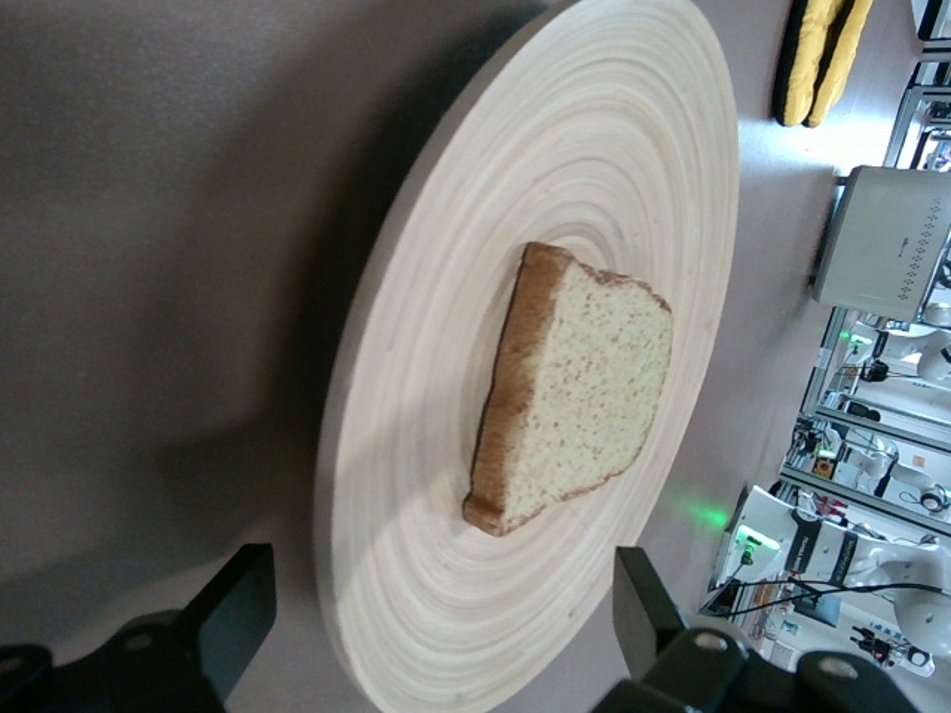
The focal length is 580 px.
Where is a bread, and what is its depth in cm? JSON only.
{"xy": [583, 357], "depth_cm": 25.1}
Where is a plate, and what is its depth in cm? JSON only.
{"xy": [589, 141], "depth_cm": 21.8}
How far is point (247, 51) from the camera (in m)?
0.13
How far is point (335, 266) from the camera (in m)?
0.17
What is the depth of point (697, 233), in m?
0.32
